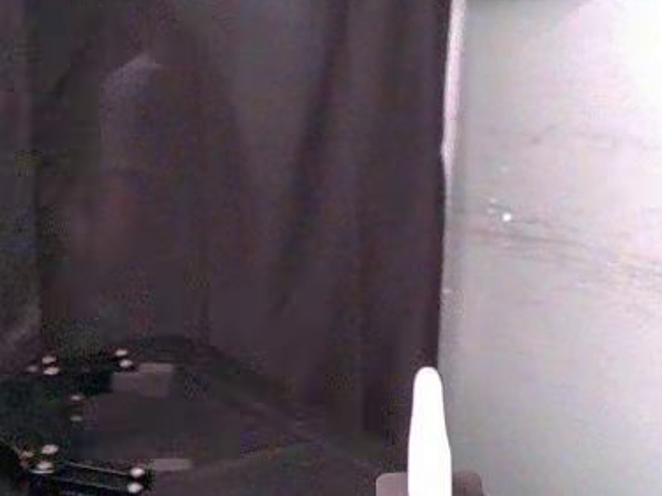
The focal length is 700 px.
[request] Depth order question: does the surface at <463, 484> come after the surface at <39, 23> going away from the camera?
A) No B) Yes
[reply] A)
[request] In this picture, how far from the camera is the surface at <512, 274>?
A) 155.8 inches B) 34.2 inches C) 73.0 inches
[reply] B)
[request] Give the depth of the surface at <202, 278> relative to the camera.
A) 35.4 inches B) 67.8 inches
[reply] A)
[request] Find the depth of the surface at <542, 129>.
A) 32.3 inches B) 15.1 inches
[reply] A)
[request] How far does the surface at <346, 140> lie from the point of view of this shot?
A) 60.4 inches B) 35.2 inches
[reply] B)
